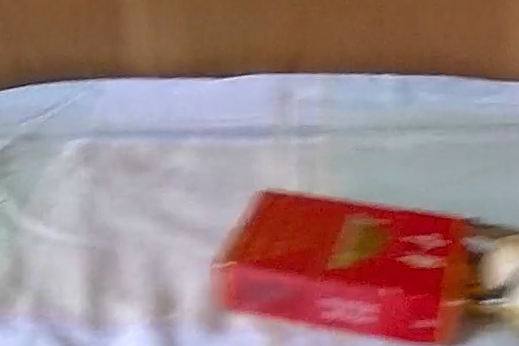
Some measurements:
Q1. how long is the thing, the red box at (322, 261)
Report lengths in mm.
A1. 88

